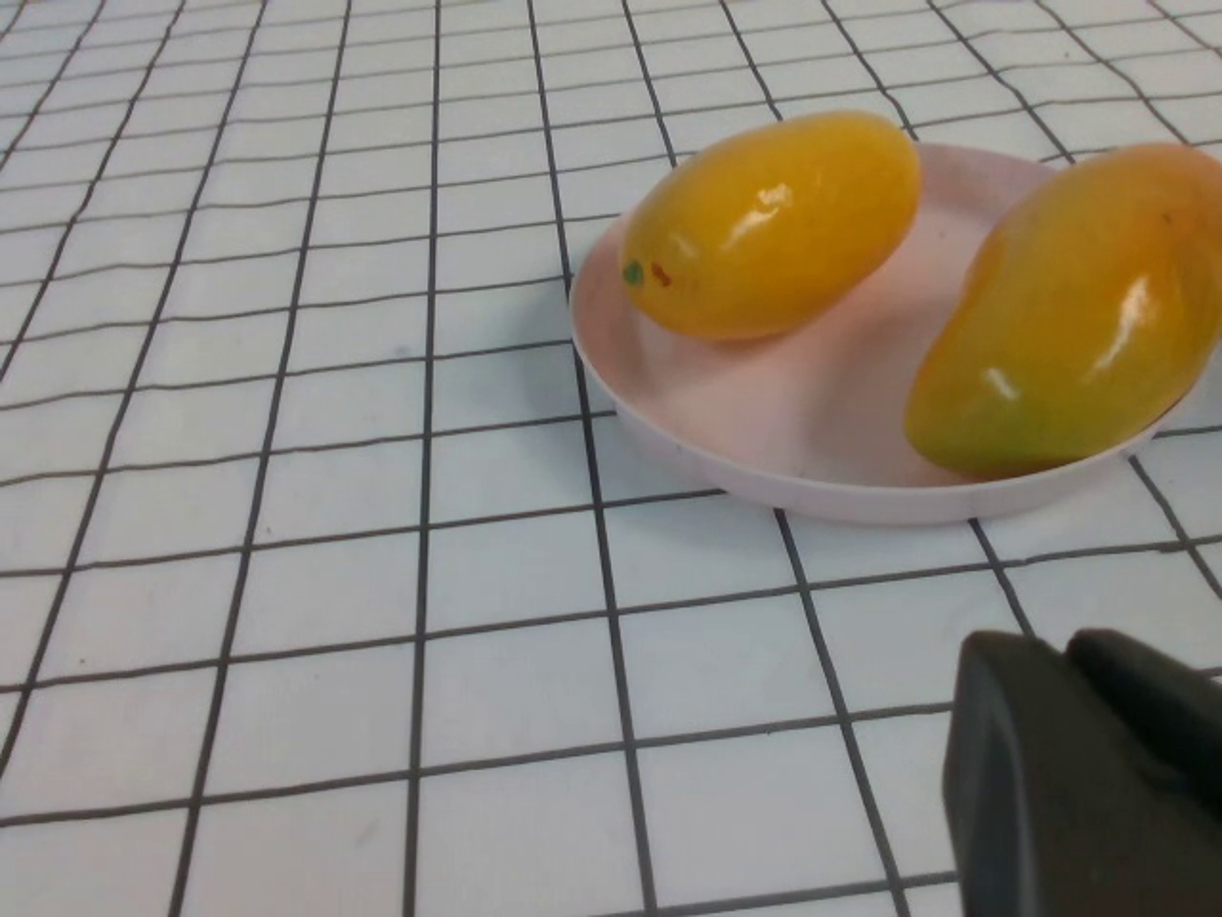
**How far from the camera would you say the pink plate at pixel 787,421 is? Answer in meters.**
around 0.335m

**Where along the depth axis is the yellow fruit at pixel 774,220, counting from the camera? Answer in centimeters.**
around 31.8cm

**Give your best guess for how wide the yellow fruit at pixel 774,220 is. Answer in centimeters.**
around 5.6cm

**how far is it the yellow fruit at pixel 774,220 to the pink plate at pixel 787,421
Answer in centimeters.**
around 5.7cm

